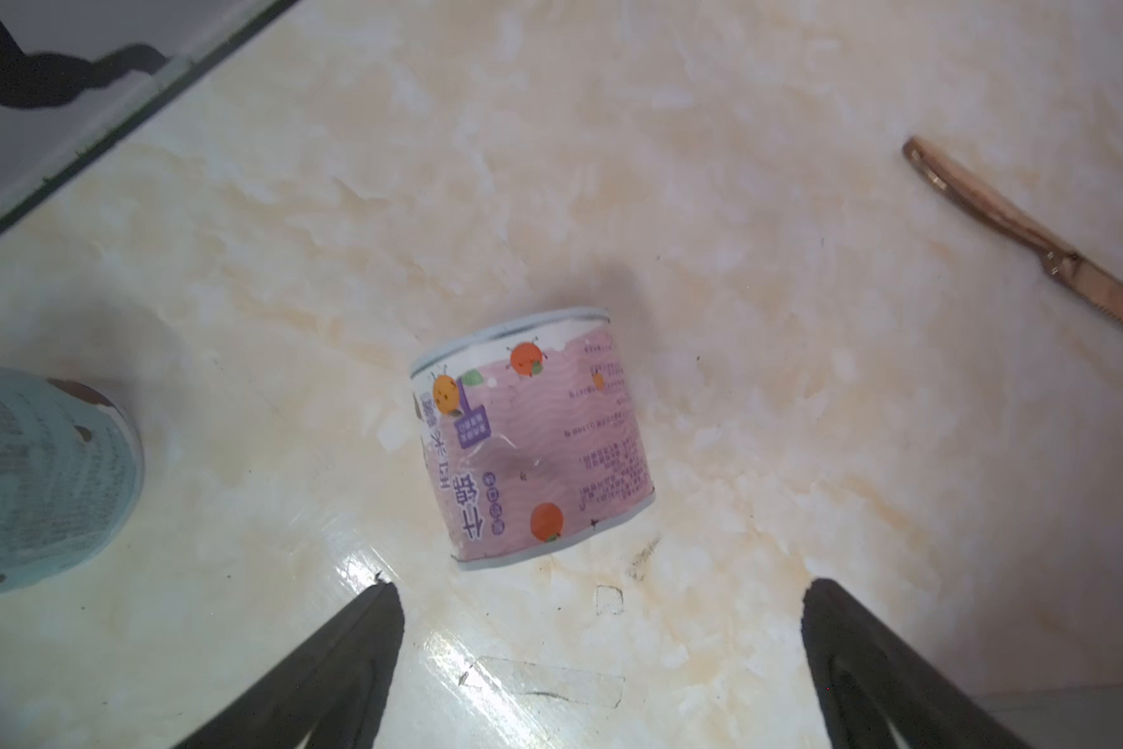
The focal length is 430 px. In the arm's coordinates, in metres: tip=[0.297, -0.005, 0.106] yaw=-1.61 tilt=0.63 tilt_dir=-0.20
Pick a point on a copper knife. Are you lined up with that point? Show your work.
Copper knife: at (958, 184)
Going straight down, the gripper lands at: (568, 522)
Gap right in the picture: about 0.211 m
Gap up in the picture: about 0.160 m
Picture right, in the arm's axes = (cos(yaw), sin(yaw)) = (cos(-1.61), sin(-1.61)) = (-0.039, -0.999)
Picture up, in the arm's axes = (-sin(yaw), cos(yaw)) = (0.999, -0.039)
Move = gap right * picture right + gap up * picture up = 0.211 * (-0.039, -0.999) + 0.160 * (0.999, -0.039) = (0.152, -0.217) m
Goal = tip + move = (0.297, -0.005) + (0.152, -0.217) = (0.449, -0.222) m
Length of the move = sqrt(0.152^2 + (-0.217)^2) = 0.265 m
Lined up (within 0.02 m)? 0.265 >= 0.02, so no
